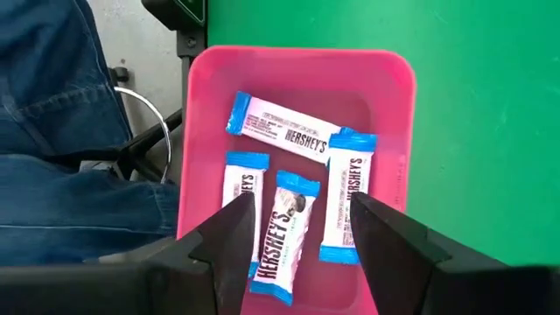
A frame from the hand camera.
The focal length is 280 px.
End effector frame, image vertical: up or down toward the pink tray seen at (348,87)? up
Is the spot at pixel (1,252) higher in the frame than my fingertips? no
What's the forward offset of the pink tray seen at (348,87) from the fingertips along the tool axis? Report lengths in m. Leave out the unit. 0.112
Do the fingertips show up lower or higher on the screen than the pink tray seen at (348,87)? lower
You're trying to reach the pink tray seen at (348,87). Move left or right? right
